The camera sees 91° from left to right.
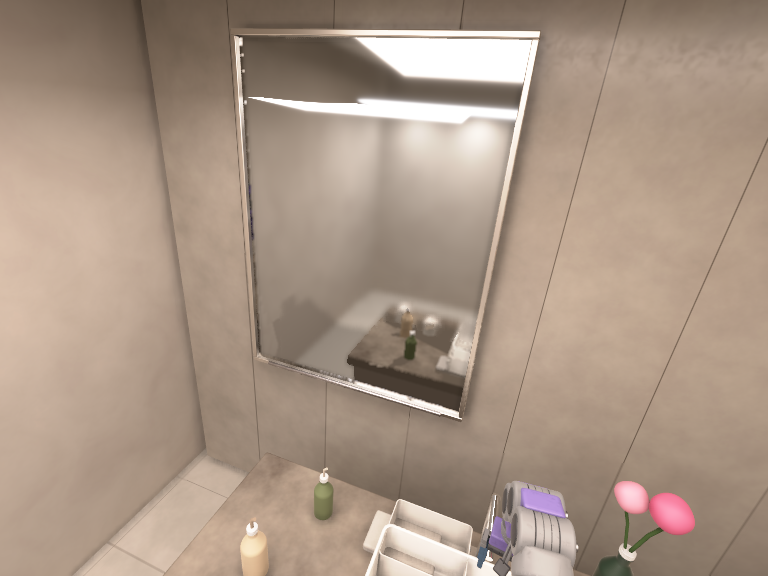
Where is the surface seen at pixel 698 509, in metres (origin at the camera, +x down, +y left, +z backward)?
(0.877, -1.245, -1.500)

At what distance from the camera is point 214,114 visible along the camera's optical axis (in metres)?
1.62

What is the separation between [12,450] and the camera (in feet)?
4.94

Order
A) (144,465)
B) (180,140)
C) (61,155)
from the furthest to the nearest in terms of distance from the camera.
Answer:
(144,465)
(180,140)
(61,155)

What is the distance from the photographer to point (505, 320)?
1499mm

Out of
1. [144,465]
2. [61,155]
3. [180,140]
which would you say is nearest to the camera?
[61,155]

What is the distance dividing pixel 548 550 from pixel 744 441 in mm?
1299

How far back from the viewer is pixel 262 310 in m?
1.87

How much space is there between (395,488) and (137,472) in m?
1.44

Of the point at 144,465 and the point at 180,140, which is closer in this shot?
the point at 180,140

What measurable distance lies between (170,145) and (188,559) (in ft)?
5.44

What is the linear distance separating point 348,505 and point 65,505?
1.41 m

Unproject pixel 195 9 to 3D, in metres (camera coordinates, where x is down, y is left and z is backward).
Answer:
(-1.092, 0.739, -1.486)

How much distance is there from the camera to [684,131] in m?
1.11

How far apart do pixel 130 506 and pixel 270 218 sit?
1834 millimetres

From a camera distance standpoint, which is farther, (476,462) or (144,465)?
(144,465)

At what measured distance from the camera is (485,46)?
116.9 centimetres

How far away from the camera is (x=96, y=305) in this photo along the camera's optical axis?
1.70 metres

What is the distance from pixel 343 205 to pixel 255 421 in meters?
1.47

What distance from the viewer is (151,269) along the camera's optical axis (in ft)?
6.34

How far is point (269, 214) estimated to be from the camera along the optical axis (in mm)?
1655

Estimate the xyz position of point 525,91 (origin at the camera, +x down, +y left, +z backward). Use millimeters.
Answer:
(-600, -432, -1157)

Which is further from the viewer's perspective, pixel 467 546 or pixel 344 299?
pixel 344 299
